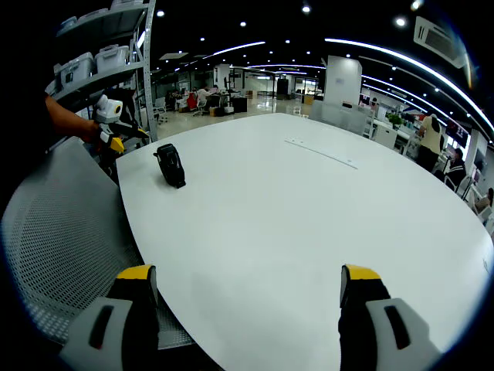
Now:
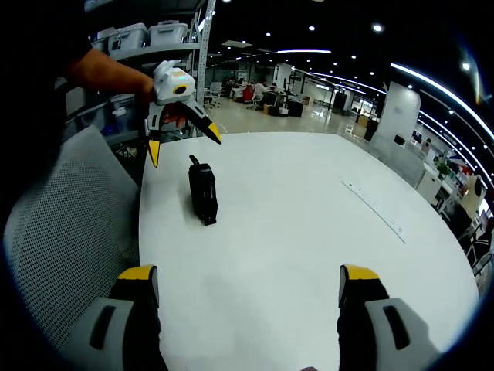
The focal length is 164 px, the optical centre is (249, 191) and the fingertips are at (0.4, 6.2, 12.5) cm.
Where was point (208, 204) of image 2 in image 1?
[176, 171]
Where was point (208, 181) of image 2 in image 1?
[172, 152]
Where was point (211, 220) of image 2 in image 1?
[182, 183]
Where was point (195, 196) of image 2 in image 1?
[165, 167]
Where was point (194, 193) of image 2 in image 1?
[164, 165]
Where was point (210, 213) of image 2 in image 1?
[179, 179]
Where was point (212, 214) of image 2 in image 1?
[181, 179]
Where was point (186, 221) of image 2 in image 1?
[161, 189]
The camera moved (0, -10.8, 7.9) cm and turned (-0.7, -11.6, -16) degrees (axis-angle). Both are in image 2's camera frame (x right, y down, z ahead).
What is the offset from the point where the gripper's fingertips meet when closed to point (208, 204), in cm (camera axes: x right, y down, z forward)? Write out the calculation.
Match in image 1: (176, 171)
Lens distortion: too large to triangulate
Depth by eye ≈ 28.5 cm
Right of the camera ≈ -7.3 cm
Down from the camera ≈ 2.3 cm
From the fingertips = (right, down, depth) − fingertips = (-7.3, 2.3, 28.5) − (0.4, 6.2, 12.5) = (-7.7, -3.9, 16.0) cm
Between the fingers? no
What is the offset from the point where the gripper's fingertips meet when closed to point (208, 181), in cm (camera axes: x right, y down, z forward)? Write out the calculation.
Match in image 1: (172, 152)
Lens distortion: too large to triangulate
Depth by eye ≈ 27.8 cm
Right of the camera ≈ -7.3 cm
Down from the camera ≈ -1.8 cm
From the fingertips = (right, down, depth) − fingertips = (-7.3, -1.8, 27.8) − (0.4, 6.2, 12.5) = (-7.7, -8.0, 15.3) cm
Between the fingers? no
